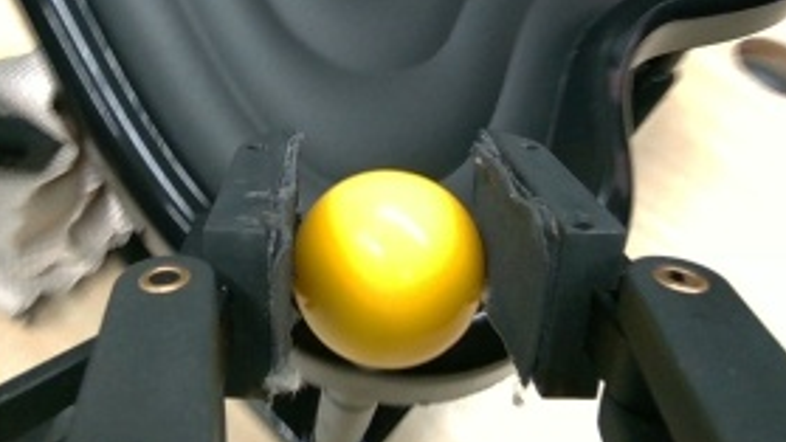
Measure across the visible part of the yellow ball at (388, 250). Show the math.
True size ~ 3.0 cm
Edges: (388, 170), (388, 370)
Apparent size = 370 - 170 = 200 px
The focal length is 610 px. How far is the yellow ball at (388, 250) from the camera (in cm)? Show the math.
Depth = focal length * true size / apparent size = 610 * 3.0 / 200 = 9.2 cm
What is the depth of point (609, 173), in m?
0.143
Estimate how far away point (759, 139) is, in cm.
30.9
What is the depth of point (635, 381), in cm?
6.7
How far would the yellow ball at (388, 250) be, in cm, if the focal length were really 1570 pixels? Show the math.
Depth = focal length * true size / apparent size = 1570 * 3.0 / 200 = 23.6 cm
